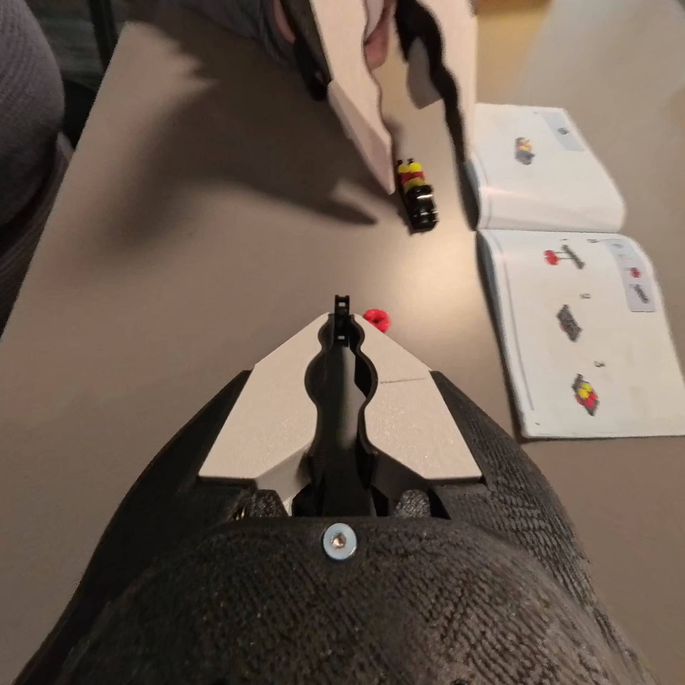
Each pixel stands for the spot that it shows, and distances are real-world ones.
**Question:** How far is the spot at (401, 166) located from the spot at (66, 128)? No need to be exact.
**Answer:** Around 37 cm.

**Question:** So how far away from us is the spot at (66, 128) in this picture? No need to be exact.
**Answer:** Around 31 cm.

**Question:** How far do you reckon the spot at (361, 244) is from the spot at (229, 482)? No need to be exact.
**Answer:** Around 16 cm.

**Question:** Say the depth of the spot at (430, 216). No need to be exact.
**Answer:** Around 19 cm.

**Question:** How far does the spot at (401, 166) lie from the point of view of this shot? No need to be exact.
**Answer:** Around 20 cm.

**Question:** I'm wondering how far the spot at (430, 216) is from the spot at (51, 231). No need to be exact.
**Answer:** Around 23 cm.

